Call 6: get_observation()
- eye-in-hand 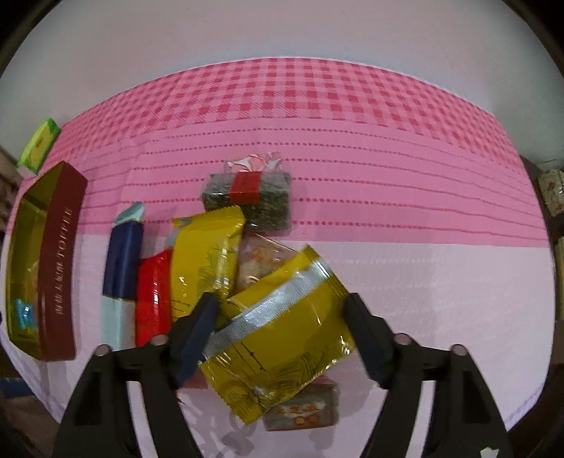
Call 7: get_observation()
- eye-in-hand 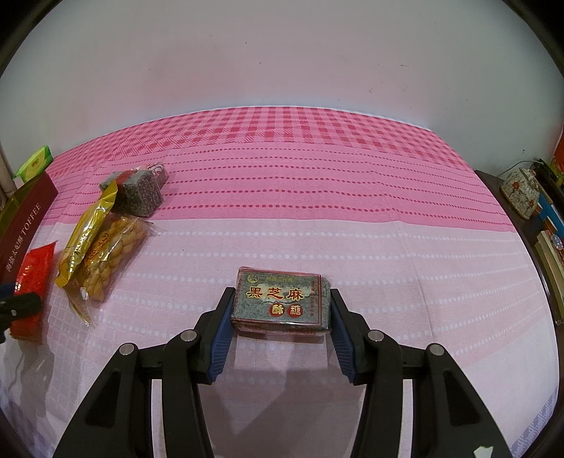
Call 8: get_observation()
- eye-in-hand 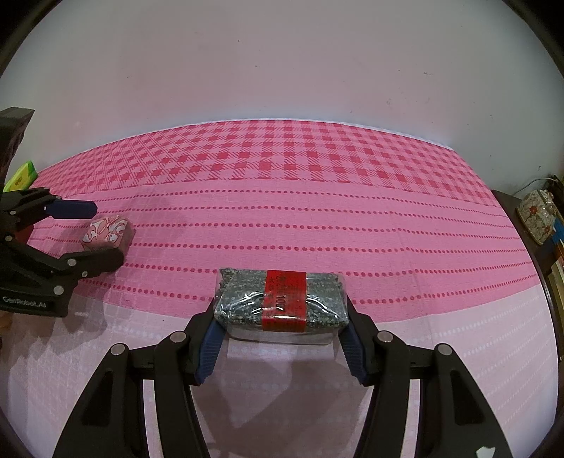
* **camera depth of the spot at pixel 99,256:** 111 millimeters
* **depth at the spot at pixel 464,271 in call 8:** 136 millimeters
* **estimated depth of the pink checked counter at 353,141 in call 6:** 186 millimeters
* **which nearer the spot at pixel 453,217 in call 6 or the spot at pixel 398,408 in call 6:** The spot at pixel 398,408 in call 6
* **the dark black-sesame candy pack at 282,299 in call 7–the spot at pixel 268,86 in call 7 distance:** 381 millimeters
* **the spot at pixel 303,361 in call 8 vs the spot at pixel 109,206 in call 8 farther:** The spot at pixel 109,206 in call 8
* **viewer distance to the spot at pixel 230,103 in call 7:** 347 millimeters
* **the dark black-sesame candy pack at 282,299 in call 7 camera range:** 102 millimeters
